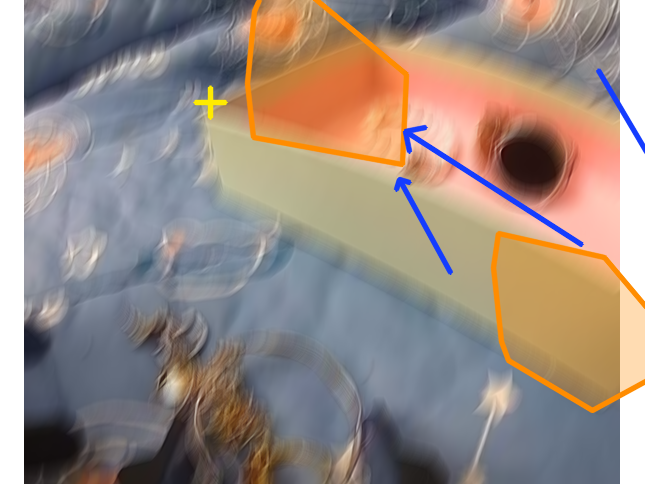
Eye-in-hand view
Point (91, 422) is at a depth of 116 millimetres.
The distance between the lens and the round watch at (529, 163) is 189 millimetres.
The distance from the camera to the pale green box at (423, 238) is 139 millimetres.
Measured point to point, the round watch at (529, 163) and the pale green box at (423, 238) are 94 millimetres apart.
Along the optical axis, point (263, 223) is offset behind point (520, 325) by 61 millimetres.
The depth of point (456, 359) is 137 millimetres.
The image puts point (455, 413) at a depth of 122 millimetres.
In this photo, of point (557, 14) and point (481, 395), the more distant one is point (557, 14).
